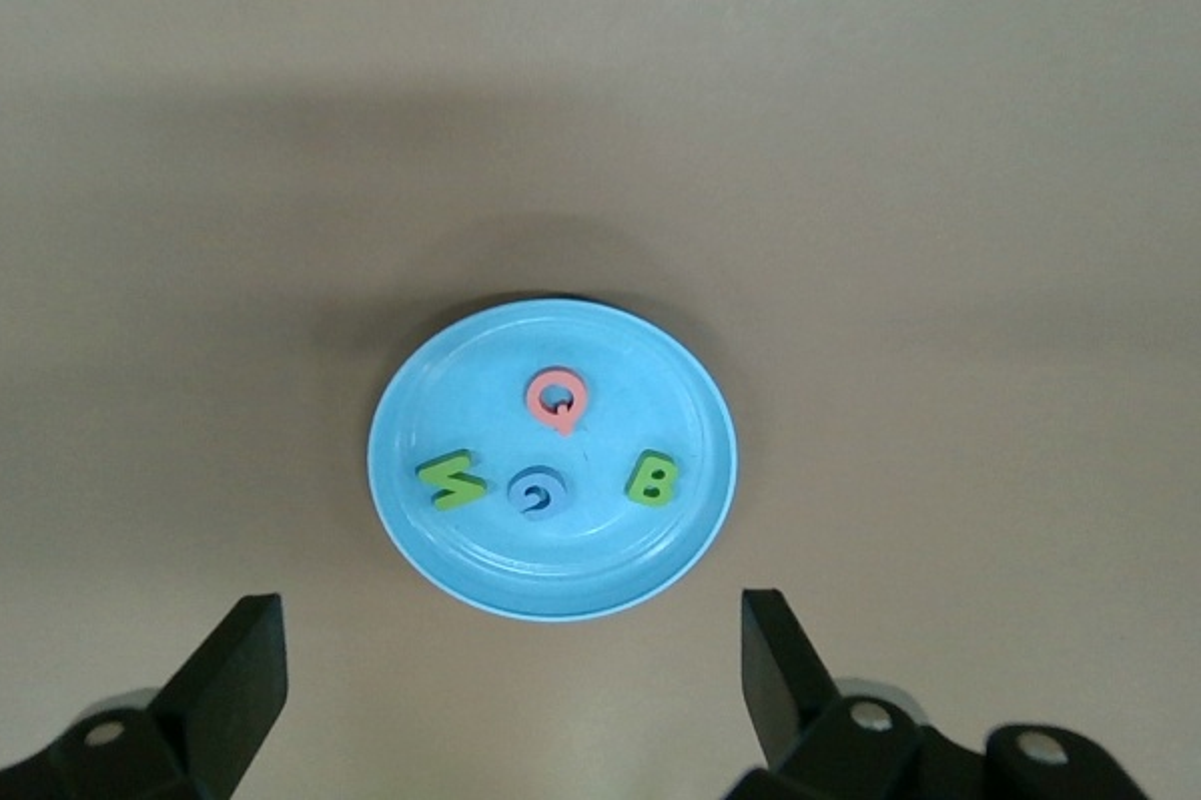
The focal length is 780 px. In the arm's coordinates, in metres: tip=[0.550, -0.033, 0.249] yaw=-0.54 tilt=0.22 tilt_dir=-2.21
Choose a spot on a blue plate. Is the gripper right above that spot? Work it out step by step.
Blue plate: at (552, 444)
Going straight down, the gripper lands at: (548, 274)
Error right in the picture ~ 0.000 m
Error up in the picture ~ -0.098 m
Picture right, in the arm's axes = (cos(yaw), sin(yaw)) = (cos(-0.54), sin(-0.54)) = (0.858, -0.514)
Picture up, in the arm's axes = (-sin(yaw), cos(yaw)) = (0.514, 0.858)
Move = error right * picture right + error up * picture up = 0.000 * (0.858, -0.514) + (-0.098) * (0.514, 0.858) = (-0.050, -0.084) m
Goal = tip + move = (0.550, -0.033) + (-0.050, -0.084) = (0.500, -0.117) m
Length of the move = sqrt((-0.050)**2 + (-0.084)**2) = 0.098 m
Lined up (within 0.02 m)? 0.098 >= 0.02, so no
